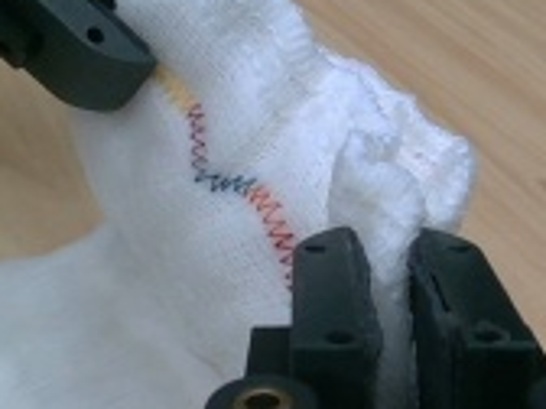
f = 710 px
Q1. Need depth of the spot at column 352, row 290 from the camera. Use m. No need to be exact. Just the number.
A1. 0.08

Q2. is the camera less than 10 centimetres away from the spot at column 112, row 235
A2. no

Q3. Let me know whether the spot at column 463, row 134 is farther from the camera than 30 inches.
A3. no

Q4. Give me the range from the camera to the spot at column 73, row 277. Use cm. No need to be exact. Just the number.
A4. 23

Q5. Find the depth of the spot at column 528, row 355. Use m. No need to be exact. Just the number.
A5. 0.07

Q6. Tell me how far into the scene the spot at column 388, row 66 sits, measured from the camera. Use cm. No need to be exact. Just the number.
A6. 31

